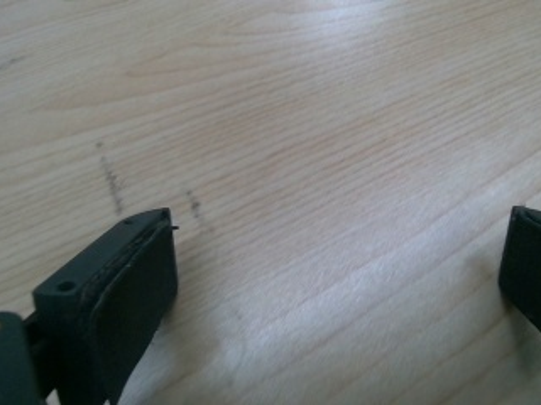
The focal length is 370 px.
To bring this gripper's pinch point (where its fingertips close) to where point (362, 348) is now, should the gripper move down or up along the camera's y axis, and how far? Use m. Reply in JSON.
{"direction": "down", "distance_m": 0.029}

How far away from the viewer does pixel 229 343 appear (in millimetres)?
95

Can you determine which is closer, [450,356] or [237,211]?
[450,356]

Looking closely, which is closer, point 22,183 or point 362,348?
point 362,348

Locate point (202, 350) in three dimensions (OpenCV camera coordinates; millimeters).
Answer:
(-17, 38, 95)

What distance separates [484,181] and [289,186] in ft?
0.19

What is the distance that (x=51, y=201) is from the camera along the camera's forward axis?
11.9 centimetres

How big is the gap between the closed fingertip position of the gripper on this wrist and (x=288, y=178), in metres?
0.02

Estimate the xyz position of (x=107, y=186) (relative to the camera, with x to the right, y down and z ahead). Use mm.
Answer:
(-51, -5, 120)

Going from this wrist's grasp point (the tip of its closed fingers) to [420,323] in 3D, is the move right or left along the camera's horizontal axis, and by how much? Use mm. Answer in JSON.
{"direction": "right", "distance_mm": 20}

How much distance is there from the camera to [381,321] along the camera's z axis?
3.65 inches

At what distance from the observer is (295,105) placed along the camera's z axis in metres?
0.13

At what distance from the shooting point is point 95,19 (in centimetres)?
15.7

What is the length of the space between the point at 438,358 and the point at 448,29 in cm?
11.8

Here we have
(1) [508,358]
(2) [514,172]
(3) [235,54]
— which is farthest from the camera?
(3) [235,54]

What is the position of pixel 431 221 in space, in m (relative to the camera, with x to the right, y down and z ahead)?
(0.047, 0.006, 0.103)

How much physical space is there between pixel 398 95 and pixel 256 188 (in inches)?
2.33

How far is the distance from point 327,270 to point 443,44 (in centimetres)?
9.7

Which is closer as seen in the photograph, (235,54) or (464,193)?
(464,193)

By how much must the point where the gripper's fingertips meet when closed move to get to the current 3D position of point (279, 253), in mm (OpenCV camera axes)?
(-15, 7, -9)

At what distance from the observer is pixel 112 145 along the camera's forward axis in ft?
0.42

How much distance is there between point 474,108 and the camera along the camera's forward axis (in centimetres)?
11.8

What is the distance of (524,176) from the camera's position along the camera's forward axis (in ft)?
0.35

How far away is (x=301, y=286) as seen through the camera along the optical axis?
99 mm

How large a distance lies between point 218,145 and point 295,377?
0.07m

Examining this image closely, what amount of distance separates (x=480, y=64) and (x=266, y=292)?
11.0 cm

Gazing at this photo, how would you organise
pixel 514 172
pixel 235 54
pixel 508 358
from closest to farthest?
pixel 508 358, pixel 514 172, pixel 235 54
